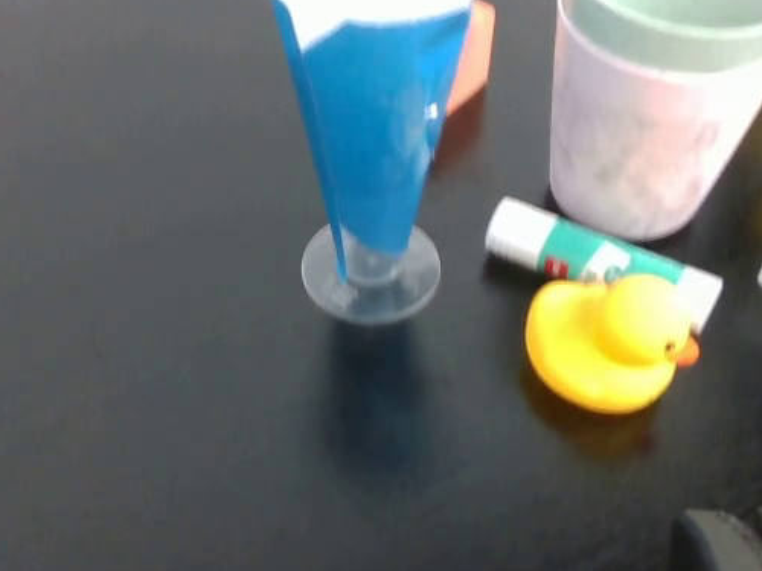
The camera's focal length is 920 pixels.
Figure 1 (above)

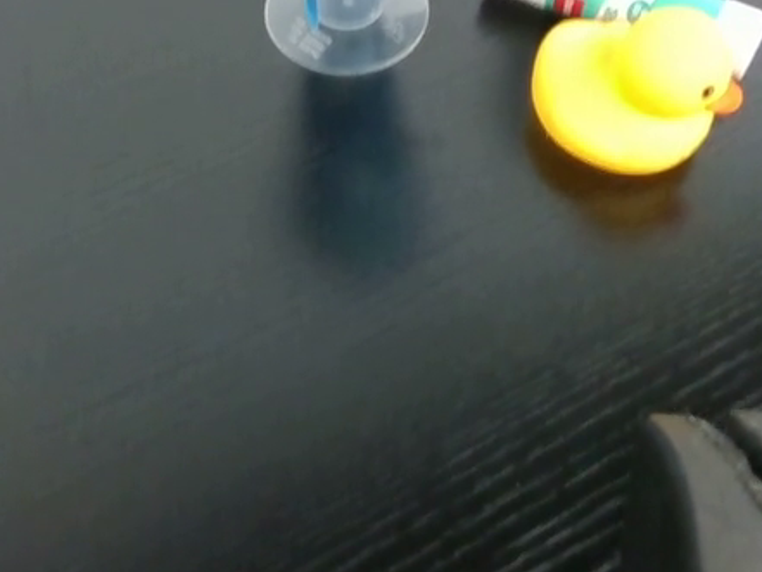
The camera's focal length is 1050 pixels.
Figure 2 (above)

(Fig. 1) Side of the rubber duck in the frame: right.
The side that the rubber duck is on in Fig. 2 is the right.
